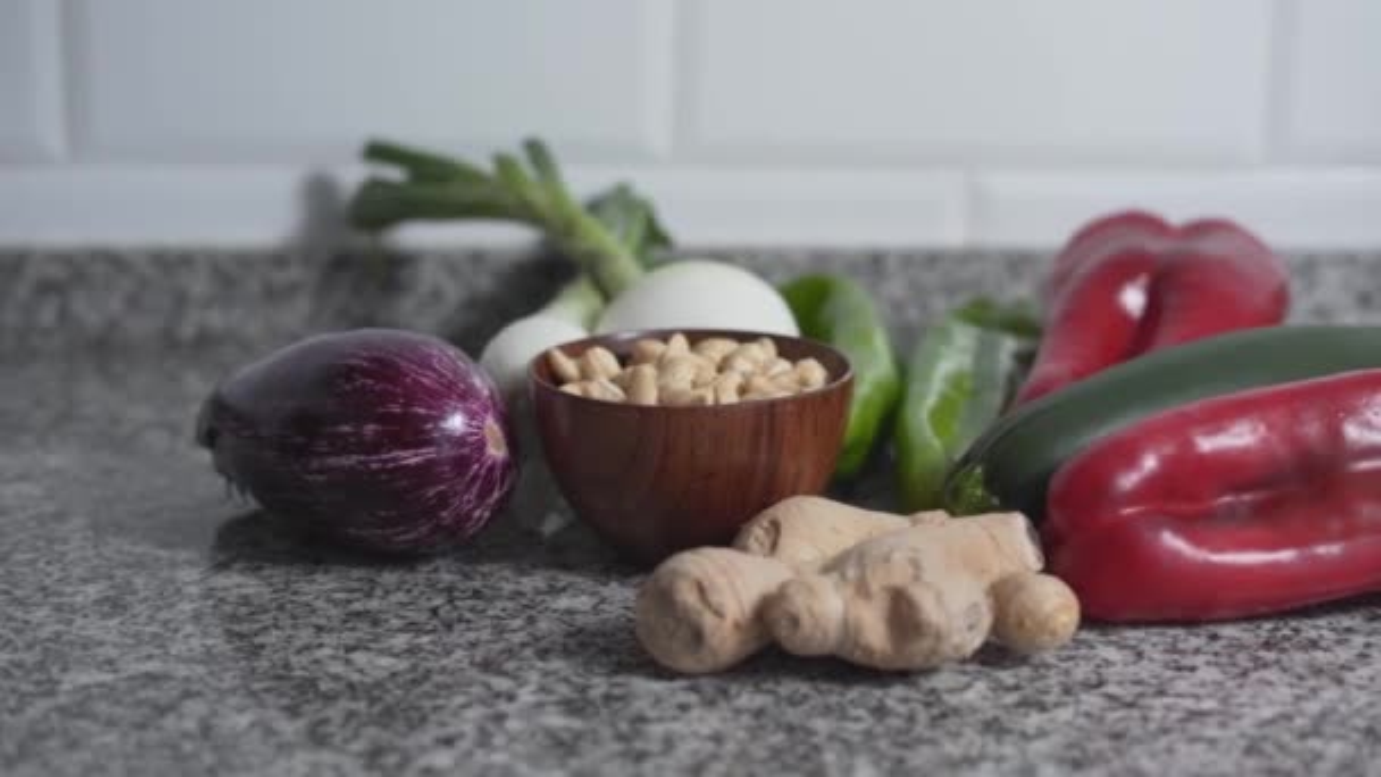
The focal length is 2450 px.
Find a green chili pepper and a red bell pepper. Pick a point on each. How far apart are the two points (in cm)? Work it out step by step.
Green chili pepper: pixel (957, 391), depth ≈ 103.5 cm
Red bell pepper: pixel (1150, 294), depth ≈ 109.0 cm
Gap in the image plane ≈ 10.2 cm
Depth gap = 109.0 - 103.5 = 5.5 cm
Straight-line distance = √(gap in the image plane² + depth gap²) = √(10.2² + 5.5²) = 11.6 cm
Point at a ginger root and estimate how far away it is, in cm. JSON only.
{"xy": [855, 589], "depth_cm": 78.8}
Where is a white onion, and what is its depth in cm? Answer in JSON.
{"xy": [698, 301], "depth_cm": 101.5}
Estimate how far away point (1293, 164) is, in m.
1.256
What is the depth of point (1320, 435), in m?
0.855
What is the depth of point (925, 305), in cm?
125.5
